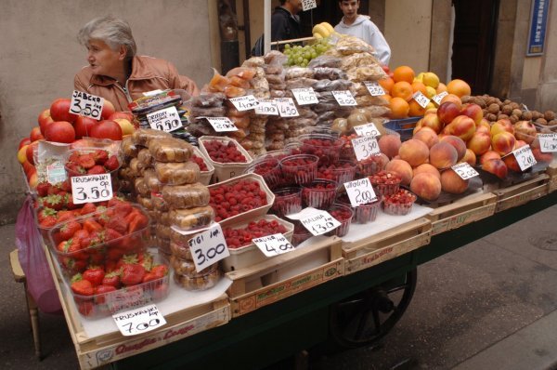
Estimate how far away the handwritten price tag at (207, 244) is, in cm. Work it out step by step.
Endpoints: (191, 256), (224, 237)
True span ≈ 11.9 cm
Span in the image = sqrt((224 - 191)^2 + (256 - 237)^2) = 38 px
Focal length ≈ 460 px
Distance = focal length * true span / span in the image = 460 * 11.9 / 38 = 144.1 cm
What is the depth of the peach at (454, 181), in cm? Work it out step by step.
Endpoints: (440, 181), (467, 181)
True span ≈ 13.0 cm
Span in the image = 467 - 440 = 27 px
Distance = focal length * true span / span in the image = 460 * 13.0 / 27 = 221.5 cm
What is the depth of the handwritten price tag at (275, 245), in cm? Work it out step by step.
Endpoints: (252, 240), (294, 248)
True span ≈ 14.2 cm
Span in the image = sqrt((294 - 252)^2 + (248 - 240)^2) = 43 px
Distance = focal length * true span / span in the image = 460 * 14.2 / 43 = 151.9 cm
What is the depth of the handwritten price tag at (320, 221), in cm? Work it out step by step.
Endpoints: (299, 220), (341, 224)
True span ≈ 16.0 cm
Span in the image = sqrt((341 - 299)^2 + (224 - 220)^2) = 42 px
Distance = focal length * true span / span in the image = 460 * 16.0 / 42 = 175.2 cm
